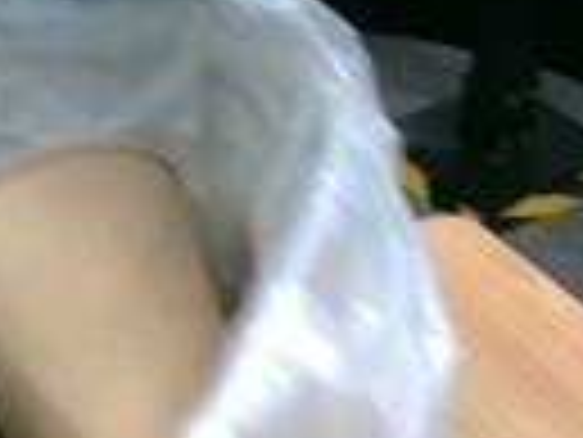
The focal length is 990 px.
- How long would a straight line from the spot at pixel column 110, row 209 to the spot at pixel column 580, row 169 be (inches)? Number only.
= 59.0
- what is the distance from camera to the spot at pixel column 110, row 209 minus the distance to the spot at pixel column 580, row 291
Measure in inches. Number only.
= -46.7
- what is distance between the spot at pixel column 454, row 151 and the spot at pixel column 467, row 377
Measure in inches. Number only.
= 48.5
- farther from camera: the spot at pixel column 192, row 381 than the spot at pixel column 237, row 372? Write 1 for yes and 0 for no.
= 1
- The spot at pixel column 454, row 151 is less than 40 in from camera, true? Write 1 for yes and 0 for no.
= 0
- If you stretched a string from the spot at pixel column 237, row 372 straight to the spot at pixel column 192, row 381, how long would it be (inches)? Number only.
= 2.1
